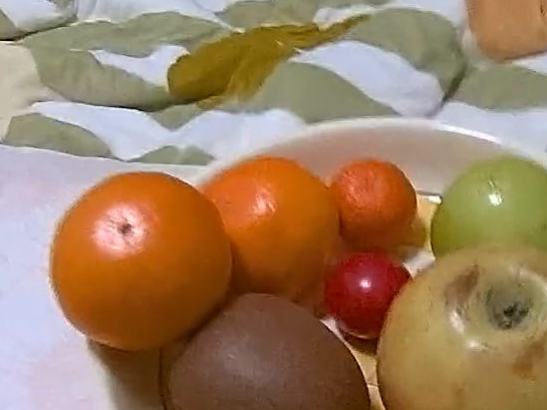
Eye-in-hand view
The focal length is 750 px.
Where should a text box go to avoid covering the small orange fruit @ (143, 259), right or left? right
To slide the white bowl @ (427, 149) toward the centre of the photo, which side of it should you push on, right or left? right
